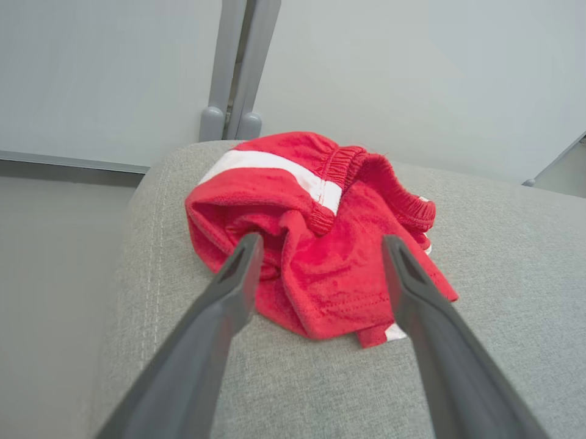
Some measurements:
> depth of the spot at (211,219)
The spot at (211,219) sits about 189 millimeters away.
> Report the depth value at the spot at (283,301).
Its depth is about 184 millimeters.
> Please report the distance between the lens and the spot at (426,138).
Approximately 737 millimeters.
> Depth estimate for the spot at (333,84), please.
Somewhere near 608 millimeters.
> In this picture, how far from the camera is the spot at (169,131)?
I'd say 619 millimeters.
